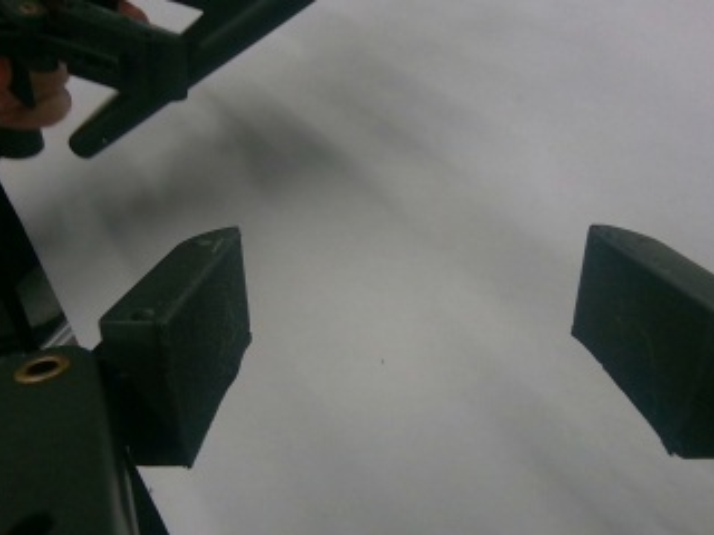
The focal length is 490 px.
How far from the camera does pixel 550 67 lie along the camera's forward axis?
226 mm

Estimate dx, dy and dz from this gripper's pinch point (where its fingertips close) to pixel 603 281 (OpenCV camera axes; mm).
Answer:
(34, -4, -21)

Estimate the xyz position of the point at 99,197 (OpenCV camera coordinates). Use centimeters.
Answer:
(-17.2, -4.7, 33.1)

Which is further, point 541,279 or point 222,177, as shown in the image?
point 222,177

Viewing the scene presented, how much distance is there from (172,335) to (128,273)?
0.24 metres

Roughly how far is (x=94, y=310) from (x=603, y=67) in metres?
0.29

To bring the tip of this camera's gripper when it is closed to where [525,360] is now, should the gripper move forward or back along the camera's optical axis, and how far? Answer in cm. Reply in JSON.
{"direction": "forward", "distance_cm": 6.1}

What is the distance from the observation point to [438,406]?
17.9 centimetres

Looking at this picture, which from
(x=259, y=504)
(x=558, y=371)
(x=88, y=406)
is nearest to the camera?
(x=88, y=406)

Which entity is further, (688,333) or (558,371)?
(558,371)

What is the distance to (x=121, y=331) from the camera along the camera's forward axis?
69 millimetres

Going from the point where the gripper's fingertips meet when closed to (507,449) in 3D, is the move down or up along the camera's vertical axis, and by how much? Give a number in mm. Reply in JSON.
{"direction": "down", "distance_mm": 56}

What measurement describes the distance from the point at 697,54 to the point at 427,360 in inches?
6.81

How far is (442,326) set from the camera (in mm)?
192

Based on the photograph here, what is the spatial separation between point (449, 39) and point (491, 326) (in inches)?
6.57

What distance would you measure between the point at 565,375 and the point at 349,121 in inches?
6.77

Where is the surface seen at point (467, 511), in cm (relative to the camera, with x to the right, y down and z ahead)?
(3.7, 8.2, 16.0)

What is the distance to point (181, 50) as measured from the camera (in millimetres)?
164

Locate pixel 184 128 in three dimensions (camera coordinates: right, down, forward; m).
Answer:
(-0.114, -0.093, 0.326)

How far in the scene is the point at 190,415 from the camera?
7.7 cm

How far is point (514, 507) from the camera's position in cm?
15.5

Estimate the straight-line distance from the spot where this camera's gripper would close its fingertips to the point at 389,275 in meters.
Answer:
0.10

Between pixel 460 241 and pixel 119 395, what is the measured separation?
0.516ft

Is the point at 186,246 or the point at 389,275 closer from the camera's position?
the point at 186,246

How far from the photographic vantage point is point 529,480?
6.15 inches

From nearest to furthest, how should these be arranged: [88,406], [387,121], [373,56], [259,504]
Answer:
[88,406] < [259,504] < [387,121] < [373,56]

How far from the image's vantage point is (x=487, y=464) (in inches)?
6.44
